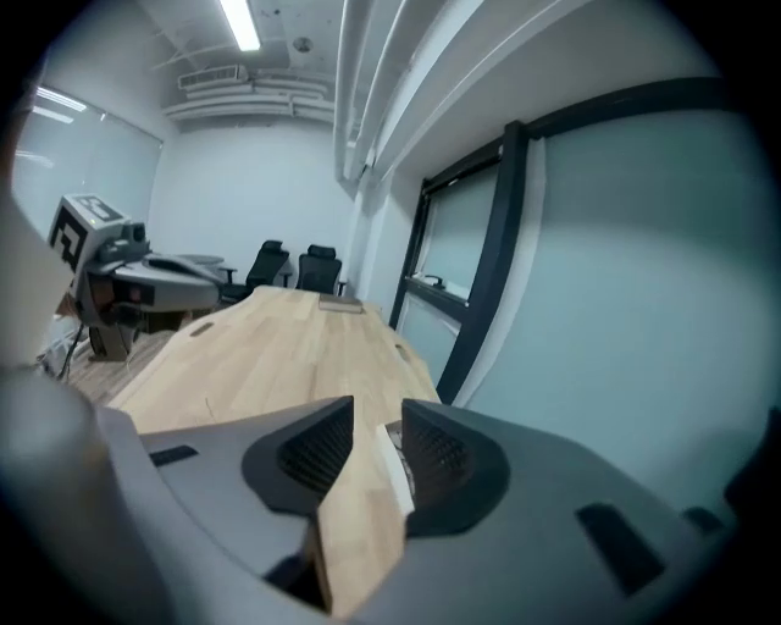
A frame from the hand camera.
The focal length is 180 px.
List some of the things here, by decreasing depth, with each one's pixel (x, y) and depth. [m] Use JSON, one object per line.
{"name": "black office chair", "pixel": [320, 269], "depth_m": 2.096}
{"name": "black office chair", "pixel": [271, 256], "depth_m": 2.020}
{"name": "white object", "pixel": [394, 468], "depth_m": 0.225}

